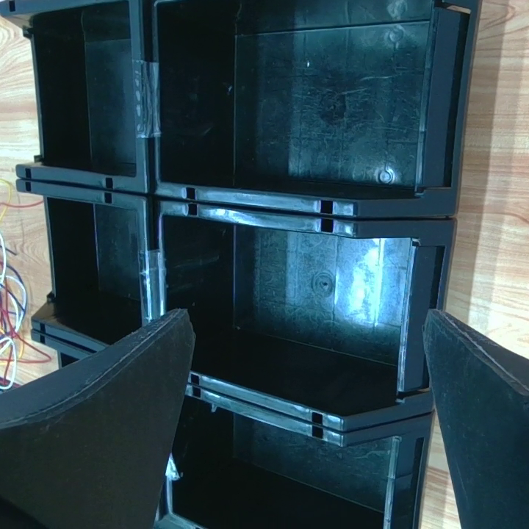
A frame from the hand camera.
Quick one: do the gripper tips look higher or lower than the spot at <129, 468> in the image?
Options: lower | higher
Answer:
higher
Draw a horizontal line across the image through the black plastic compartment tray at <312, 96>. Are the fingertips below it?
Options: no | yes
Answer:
yes
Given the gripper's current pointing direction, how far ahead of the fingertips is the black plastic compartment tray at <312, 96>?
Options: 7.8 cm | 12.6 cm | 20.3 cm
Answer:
20.3 cm
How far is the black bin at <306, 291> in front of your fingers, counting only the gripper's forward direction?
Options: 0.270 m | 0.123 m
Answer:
0.123 m
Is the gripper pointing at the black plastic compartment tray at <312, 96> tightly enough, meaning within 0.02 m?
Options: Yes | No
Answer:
No
